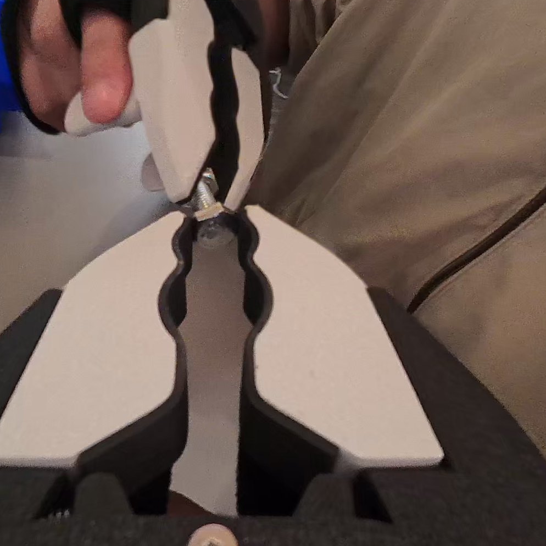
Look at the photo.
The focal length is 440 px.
Which is nearest the camera out of the surface at (511, 464) and the surface at (199, 120)?
surface at (511, 464)

Quick one: the surface at (523, 461) or the surface at (343, 237), which is farther out from the camera?
surface at (343, 237)

need distance the surface at (511, 464) to the surface at (523, 461)
(in cm) Just the number.
0.2

Quick one: depth of the surface at (53, 345)? (in cm) Just the number.
7.7

nearer the camera? the surface at (394, 405) or the surface at (93, 177)
surface at (394, 405)

So how far is the surface at (53, 345) from the surface at (199, 120)? (in cm) Just the number.
8.9

